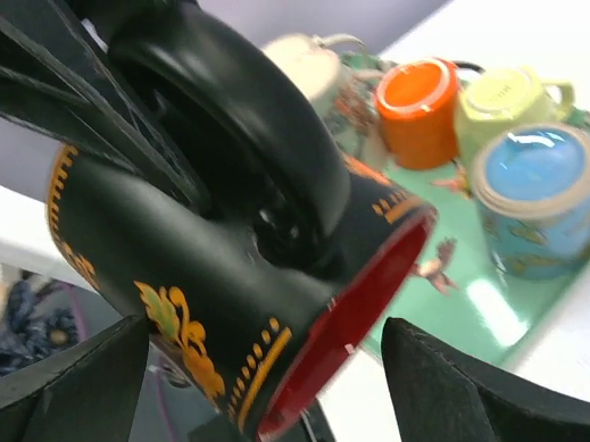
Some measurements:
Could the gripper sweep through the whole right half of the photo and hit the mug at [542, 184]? Yes.
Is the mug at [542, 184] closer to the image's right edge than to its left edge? Yes.
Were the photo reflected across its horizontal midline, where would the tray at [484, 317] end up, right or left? Right.
